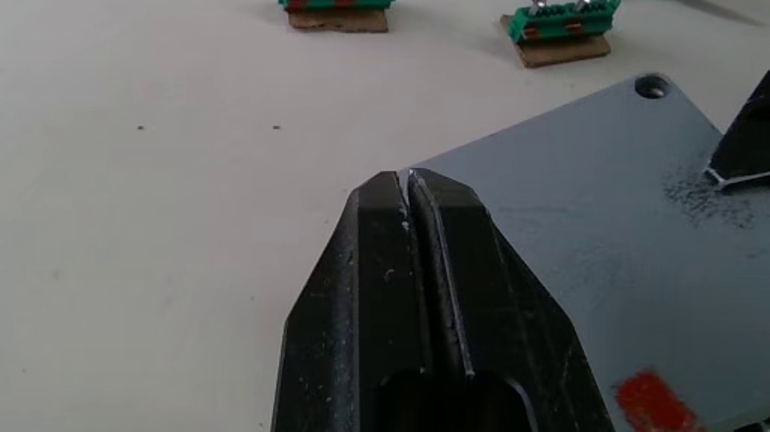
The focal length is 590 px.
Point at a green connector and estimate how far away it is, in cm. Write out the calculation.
Location: (554, 21)
Edge pixels: (509, 27), (612, 14)
Span in pixels = sqrt((612 - 509)^2 + (27 - 14)^2) = 104 px
Real span ≈ 4.2 cm
Distance from the camera = focal length * real span / span in pixels = 590 * 4.2 / 104 = 23.8 cm
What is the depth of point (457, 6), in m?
0.257
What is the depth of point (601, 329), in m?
0.109
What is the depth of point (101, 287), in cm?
17.1
